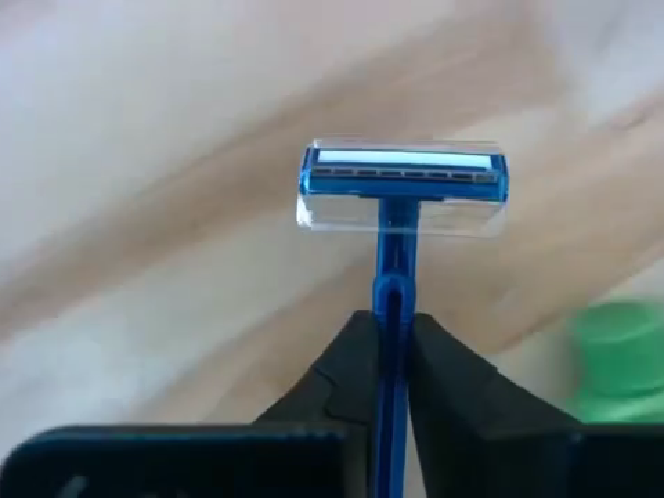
farther from camera: pixel (260, 455) than pixel (216, 67)? Reply YES or NO. -> NO
Depth-wise, pixel (159, 180) or pixel (508, 465): which comes first? -> pixel (508, 465)
How far is pixel (194, 109) from me, looking through this camera? Round it. -> 11 cm
How far is pixel (192, 209) from where the picture was taken? Round it. -> 11 cm
distance camera pixel (2, 24)
Round it. -> 10 cm
